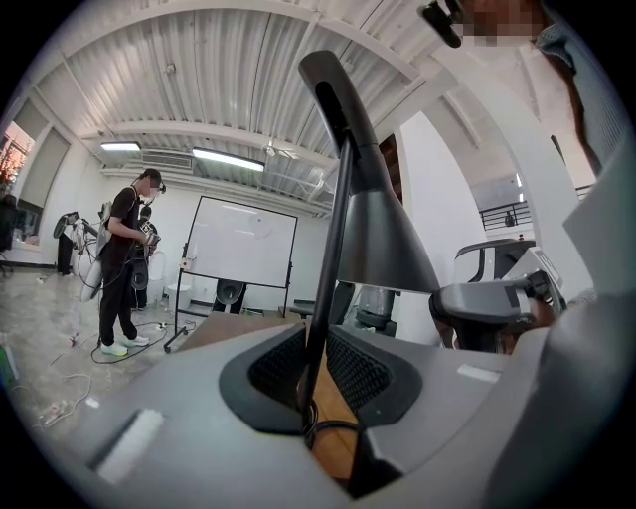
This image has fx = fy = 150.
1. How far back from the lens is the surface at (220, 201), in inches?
59.2 inches
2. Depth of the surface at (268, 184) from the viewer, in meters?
3.168 meters
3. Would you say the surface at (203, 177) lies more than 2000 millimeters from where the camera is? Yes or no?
yes
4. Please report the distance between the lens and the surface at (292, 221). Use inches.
72.2 inches
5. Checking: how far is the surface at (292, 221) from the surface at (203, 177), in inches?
114.5 inches
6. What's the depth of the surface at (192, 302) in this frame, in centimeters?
253.6 centimeters
